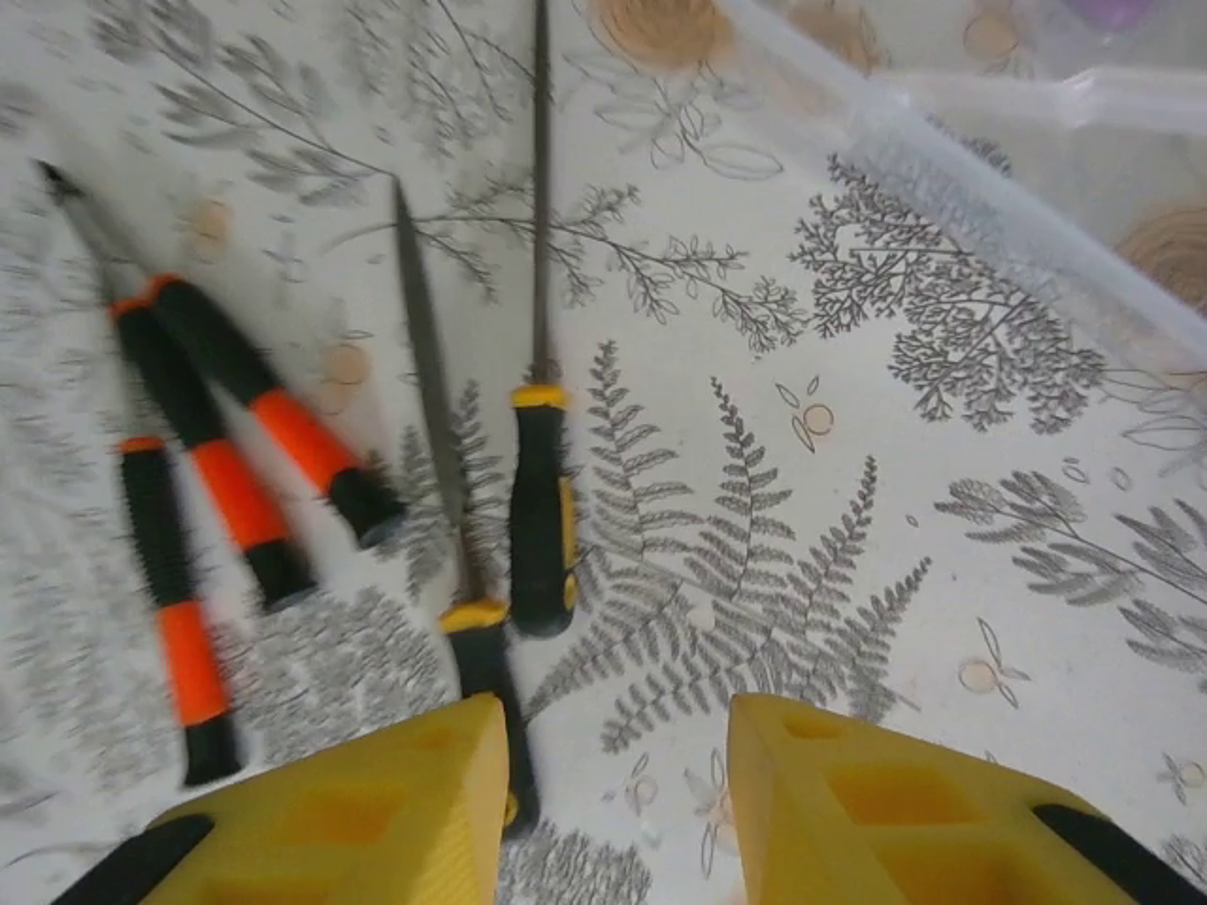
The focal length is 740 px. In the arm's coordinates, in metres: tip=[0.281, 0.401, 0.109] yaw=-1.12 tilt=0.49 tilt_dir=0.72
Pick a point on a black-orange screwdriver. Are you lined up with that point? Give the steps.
Black-orange screwdriver: at (181, 310)
Where the gripper would land: (667, 604)
Gap right in the image ≈ -0.126 m
Gap up in the image ≈ 0.080 m
Image right, in the arm's axes = (cos(yaw), sin(yaw)) = (cos(-1.12), sin(-1.12)) = (0.436, -0.900)
Image up, in the arm's axes = (-sin(yaw), cos(yaw)) = (0.900, 0.436)
Move = gap right × image right + gap up × image up = -0.126 × (0.436, -0.900) + 0.080 × (0.900, 0.436) = (0.017, 0.148) m
Target = tip + move = (0.281, 0.401) + (0.017, 0.148) = (0.298, 0.549) m
Distance to move = √(0.017² + 0.148²) = 0.149 m
Lined up (within 0.02 m)? 0.149 ≥ 0.02, so no
